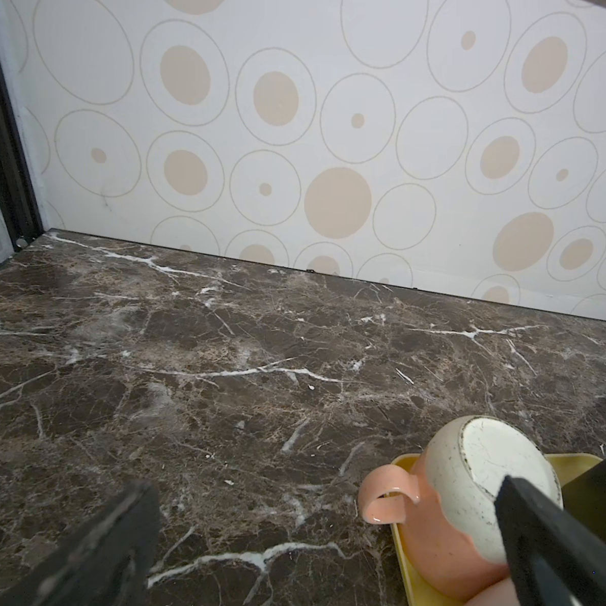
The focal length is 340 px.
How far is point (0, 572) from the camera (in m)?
0.201
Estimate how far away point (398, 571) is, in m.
0.249
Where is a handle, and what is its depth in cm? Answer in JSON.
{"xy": [389, 478], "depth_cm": 23.9}
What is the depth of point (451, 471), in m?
0.216
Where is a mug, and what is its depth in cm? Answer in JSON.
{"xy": [443, 512], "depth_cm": 21.5}
